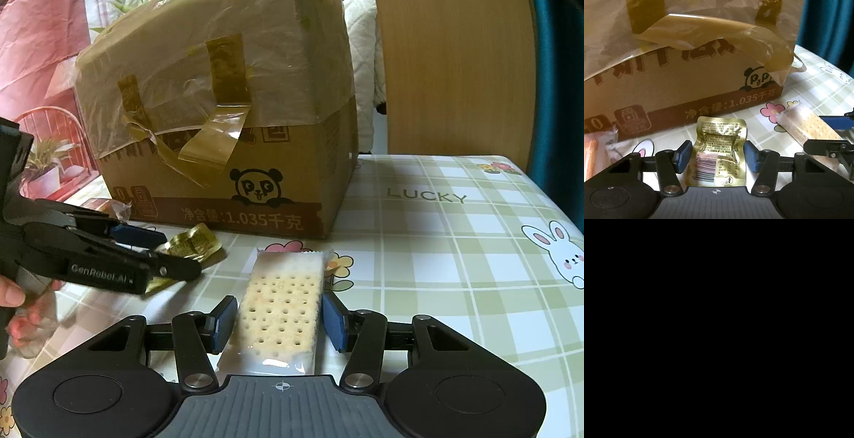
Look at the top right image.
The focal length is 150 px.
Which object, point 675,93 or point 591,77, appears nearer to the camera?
point 591,77

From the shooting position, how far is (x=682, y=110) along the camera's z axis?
17.3cm

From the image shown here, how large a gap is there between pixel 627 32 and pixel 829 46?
0.669 m

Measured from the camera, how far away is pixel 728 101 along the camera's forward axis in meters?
0.191

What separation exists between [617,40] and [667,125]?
115 mm

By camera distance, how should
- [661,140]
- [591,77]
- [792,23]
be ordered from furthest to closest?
1. [661,140]
2. [792,23]
3. [591,77]

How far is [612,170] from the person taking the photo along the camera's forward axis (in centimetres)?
6.6

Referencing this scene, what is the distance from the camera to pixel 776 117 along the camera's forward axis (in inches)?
7.65

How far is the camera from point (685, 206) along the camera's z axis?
49 mm

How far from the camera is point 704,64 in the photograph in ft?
0.477

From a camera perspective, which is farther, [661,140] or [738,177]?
[661,140]

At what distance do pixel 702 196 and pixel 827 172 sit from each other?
0.067m

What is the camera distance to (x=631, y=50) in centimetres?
10.5

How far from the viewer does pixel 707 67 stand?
149mm

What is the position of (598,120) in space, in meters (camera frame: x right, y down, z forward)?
(-0.135, 0.013, 0.131)

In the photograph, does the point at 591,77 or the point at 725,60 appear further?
the point at 725,60

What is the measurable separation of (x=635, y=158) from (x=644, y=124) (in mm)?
90

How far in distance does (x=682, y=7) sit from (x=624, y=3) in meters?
0.048

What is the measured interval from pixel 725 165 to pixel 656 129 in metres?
0.097

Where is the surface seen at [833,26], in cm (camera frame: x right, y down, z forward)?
(44.7, -32.2, 39.9)

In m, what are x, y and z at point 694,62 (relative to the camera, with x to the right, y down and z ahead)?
(-0.023, -0.045, 0.139)

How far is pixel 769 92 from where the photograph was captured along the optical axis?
0.209 metres

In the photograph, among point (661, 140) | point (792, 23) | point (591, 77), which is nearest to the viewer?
point (591, 77)
